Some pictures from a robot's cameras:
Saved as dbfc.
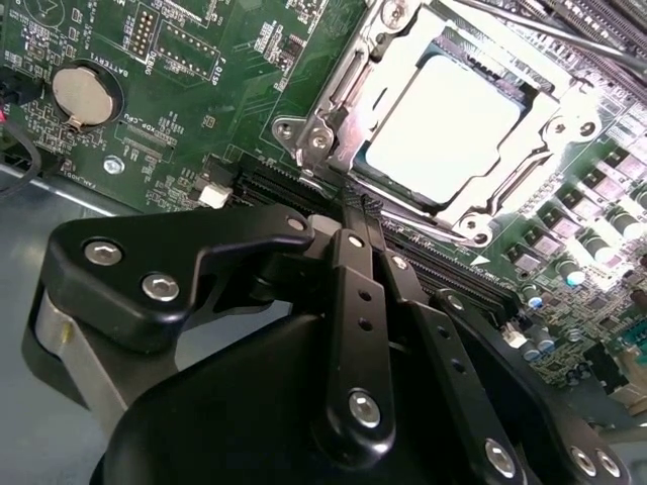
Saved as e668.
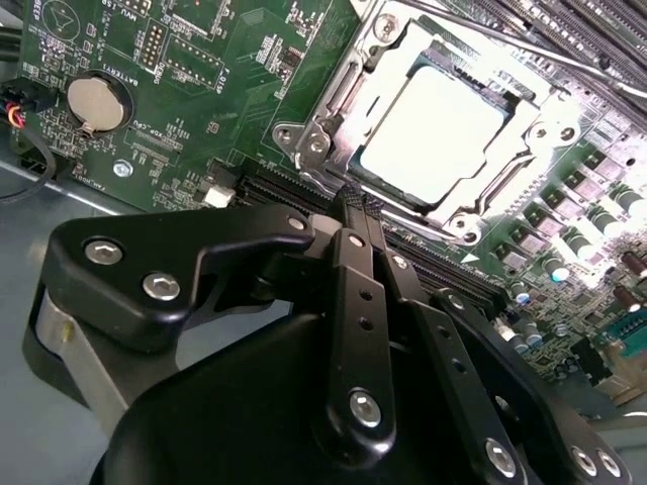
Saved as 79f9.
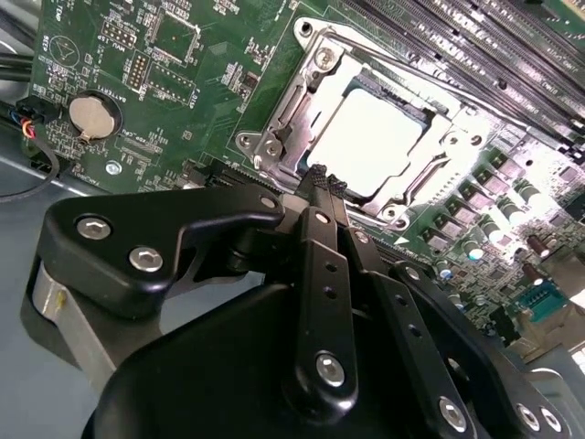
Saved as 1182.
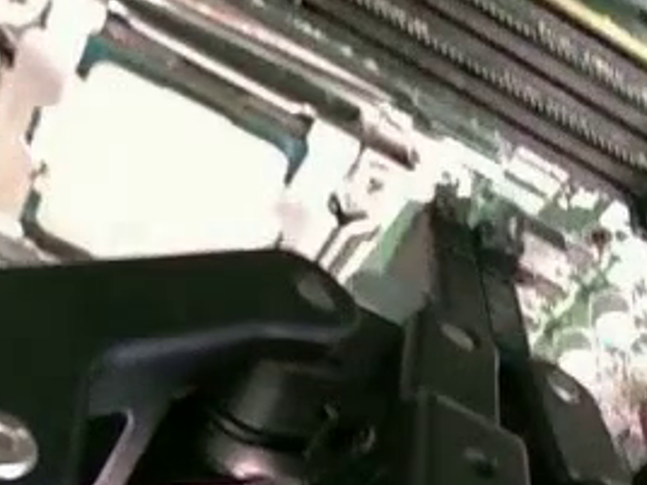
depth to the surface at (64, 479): 0.073 meters
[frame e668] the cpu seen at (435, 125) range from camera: 0.145 meters
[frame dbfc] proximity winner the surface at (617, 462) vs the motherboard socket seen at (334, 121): the surface at (617, 462)
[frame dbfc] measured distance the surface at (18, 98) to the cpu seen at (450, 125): 0.145 meters
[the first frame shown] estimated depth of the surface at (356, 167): 0.149 meters
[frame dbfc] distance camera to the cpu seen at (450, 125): 0.136 meters
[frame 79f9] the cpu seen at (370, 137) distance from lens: 0.163 meters
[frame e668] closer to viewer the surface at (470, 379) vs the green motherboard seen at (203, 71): the surface at (470, 379)
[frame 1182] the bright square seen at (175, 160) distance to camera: 0.180 meters
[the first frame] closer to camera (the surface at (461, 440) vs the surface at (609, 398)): the surface at (461, 440)
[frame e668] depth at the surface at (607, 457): 0.081 meters
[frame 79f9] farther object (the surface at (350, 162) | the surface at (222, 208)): the surface at (350, 162)
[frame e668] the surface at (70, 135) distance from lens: 0.159 meters
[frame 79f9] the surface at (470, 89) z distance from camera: 0.156 meters
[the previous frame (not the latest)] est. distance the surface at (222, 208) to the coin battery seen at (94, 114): 0.103 meters
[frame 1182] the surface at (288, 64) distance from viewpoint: 0.171 meters
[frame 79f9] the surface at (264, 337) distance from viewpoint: 0.072 meters
